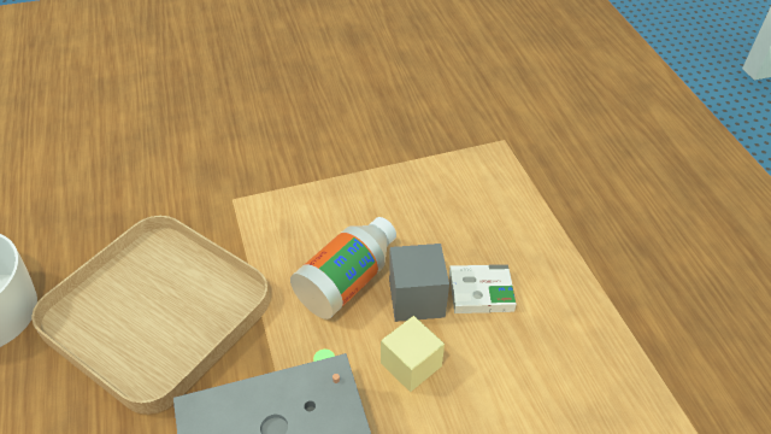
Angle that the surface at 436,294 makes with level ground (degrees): 90
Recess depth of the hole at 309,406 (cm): 1.0
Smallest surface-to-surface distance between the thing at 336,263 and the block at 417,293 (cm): 0.6
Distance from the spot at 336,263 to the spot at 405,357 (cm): 11.7
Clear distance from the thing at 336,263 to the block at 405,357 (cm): 6.2
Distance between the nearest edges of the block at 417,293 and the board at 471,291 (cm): 1.0
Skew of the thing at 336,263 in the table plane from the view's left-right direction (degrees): 51
